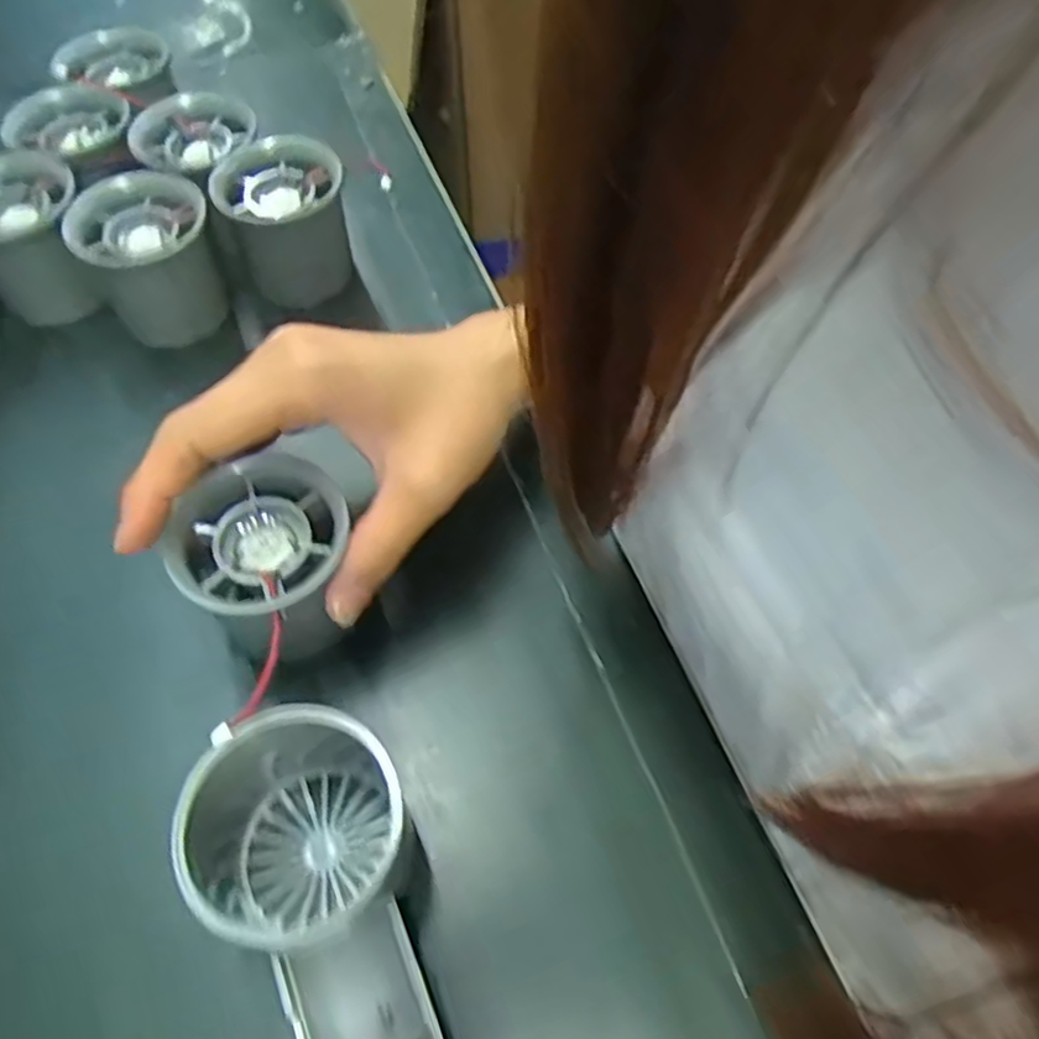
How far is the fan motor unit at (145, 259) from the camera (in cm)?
35.0
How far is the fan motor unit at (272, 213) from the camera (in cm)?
36.4
